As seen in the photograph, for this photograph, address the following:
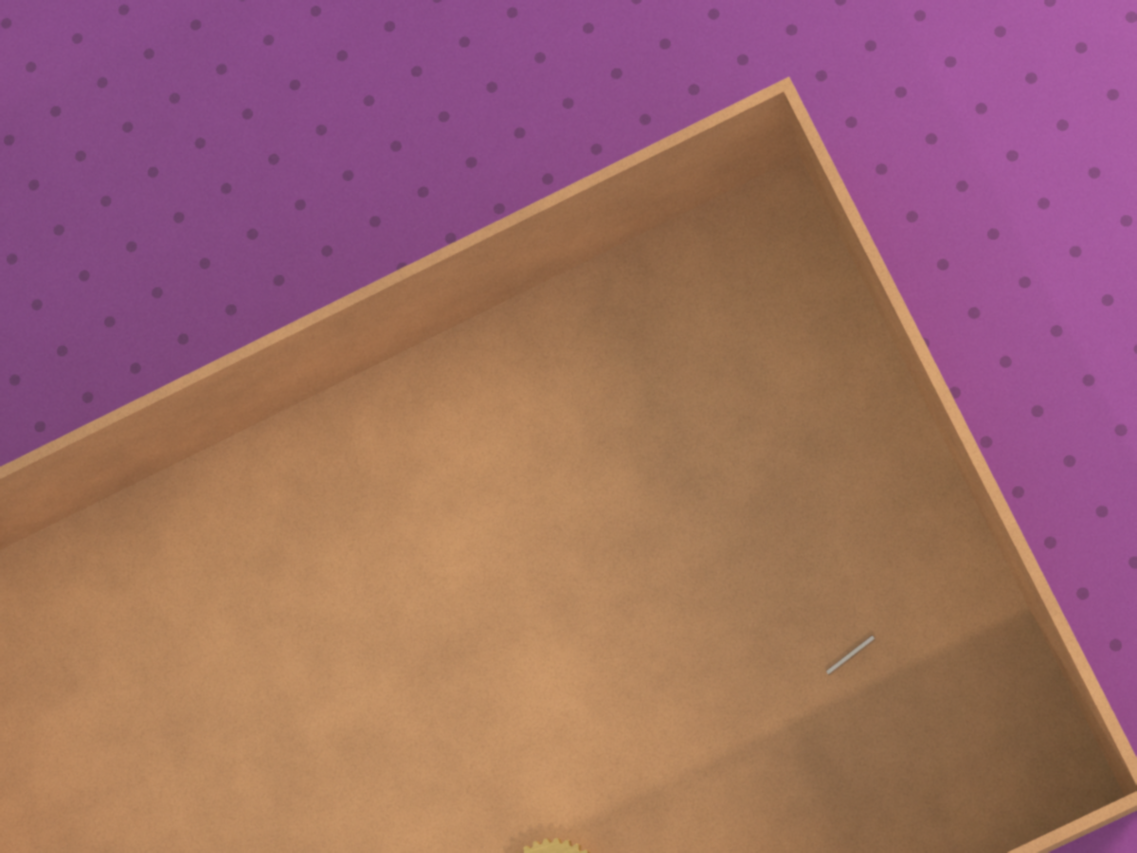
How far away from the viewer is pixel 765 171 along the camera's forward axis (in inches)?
58.52

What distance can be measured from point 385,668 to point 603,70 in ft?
1.162

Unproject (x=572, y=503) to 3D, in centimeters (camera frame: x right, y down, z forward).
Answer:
(0.2, 4.2, 147.2)

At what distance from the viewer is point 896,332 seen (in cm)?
140.8

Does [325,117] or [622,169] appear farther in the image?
[325,117]

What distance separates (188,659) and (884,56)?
1.661 feet

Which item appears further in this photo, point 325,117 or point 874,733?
point 325,117

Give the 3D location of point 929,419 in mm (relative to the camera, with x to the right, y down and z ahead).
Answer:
(193, -4, 1451)

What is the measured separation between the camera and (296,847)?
146.1 cm

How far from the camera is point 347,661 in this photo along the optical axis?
1476 mm

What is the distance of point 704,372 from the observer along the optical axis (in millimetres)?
1474

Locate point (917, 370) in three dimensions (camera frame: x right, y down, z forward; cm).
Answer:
(17.9, -2.9, 139.2)

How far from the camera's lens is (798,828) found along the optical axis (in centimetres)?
142.2

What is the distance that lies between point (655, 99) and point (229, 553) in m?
0.345

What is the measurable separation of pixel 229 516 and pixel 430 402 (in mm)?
128

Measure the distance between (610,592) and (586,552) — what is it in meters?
0.026

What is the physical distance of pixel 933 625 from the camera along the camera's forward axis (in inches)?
56.33

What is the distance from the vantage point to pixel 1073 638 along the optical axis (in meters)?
1.303

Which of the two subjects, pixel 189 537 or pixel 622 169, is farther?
pixel 189 537

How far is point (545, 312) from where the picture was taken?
58.84 inches

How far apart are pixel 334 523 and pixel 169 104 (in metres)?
0.266
